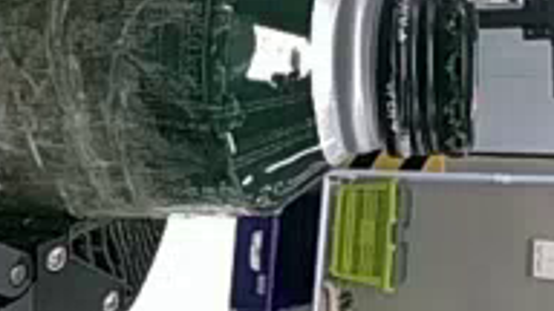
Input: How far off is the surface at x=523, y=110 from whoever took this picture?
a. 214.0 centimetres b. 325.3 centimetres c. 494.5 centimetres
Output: a.
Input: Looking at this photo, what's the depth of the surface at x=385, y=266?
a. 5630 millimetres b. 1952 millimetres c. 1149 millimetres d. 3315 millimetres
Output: b.
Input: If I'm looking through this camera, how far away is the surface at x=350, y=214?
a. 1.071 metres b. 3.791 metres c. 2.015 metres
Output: c.
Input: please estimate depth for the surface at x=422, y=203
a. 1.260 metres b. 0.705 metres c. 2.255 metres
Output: c.
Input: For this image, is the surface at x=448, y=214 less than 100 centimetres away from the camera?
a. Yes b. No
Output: b.
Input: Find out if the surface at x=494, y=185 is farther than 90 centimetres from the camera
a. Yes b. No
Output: a.
